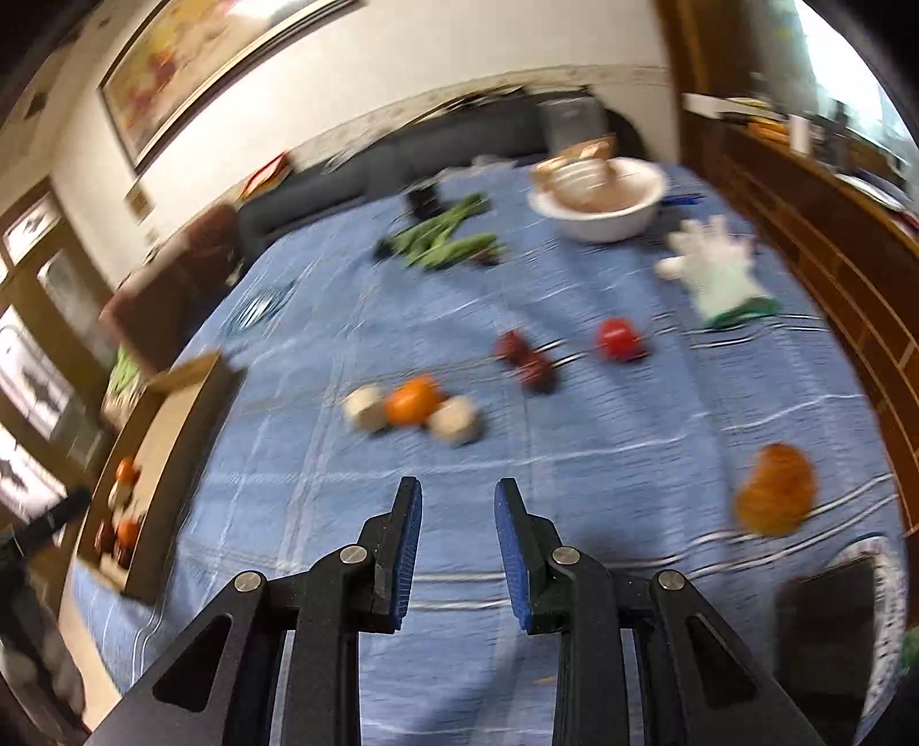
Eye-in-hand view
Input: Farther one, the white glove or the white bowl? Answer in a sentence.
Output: The white bowl is further.
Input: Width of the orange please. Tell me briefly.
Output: About 3.0 cm, judging by the image.
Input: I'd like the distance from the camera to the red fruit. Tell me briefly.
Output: Roughly 21.3 cm.
